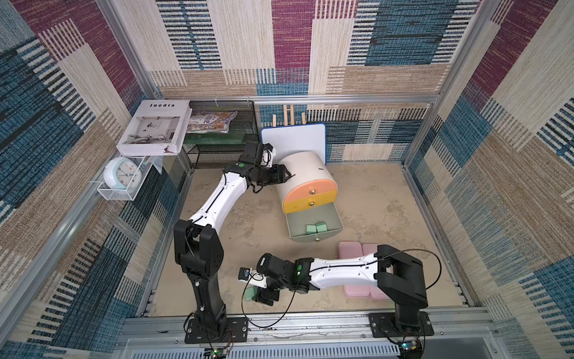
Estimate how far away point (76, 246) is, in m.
0.61
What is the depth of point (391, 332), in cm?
73.5
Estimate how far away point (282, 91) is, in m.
0.95
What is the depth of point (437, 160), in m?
1.02
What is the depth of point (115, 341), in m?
0.73
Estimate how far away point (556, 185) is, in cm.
56.2
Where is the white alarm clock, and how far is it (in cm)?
(120, 172), 65.8 cm
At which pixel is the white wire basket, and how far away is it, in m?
(124, 176), 0.666 m
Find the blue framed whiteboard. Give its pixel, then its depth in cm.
(311, 138), 106.9 cm
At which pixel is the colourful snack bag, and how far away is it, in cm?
(213, 121), 85.3 cm
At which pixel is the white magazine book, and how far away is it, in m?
(157, 127), 0.764 m
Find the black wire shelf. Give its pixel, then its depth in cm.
(219, 133), 83.1 cm
